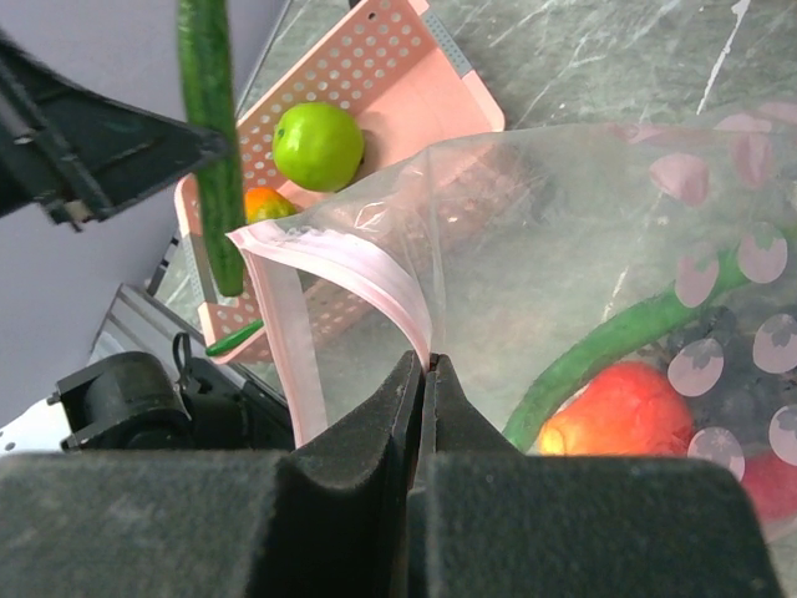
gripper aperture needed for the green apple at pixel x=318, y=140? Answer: 78 mm.
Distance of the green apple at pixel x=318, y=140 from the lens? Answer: 465 mm.
